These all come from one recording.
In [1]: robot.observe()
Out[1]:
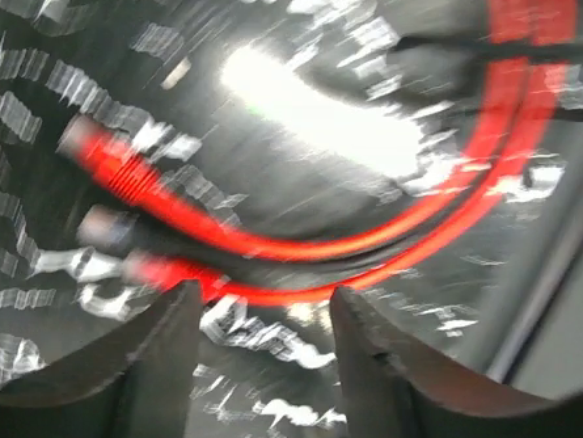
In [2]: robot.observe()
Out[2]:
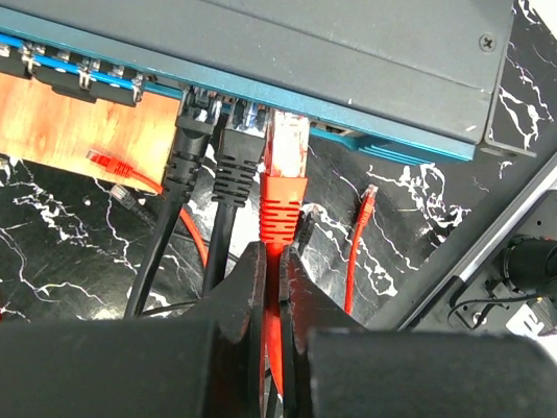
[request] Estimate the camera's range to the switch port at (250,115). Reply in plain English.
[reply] It's about 11.9 cm away.
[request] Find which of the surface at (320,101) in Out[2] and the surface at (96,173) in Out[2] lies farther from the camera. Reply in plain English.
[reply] Probably the surface at (96,173) in Out[2].
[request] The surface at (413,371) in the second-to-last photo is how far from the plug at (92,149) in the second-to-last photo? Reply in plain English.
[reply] They're about 18.8 cm apart.
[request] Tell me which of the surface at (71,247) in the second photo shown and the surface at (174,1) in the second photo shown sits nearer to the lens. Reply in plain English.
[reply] The surface at (174,1) in the second photo shown.
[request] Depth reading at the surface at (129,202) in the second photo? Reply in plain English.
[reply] The surface at (129,202) in the second photo sits about 38.3 cm away.
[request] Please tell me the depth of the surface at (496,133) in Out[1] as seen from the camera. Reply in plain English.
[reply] Close to 26.4 cm.
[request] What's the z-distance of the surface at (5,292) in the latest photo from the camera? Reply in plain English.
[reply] It's roughly 36.6 cm from the lens.
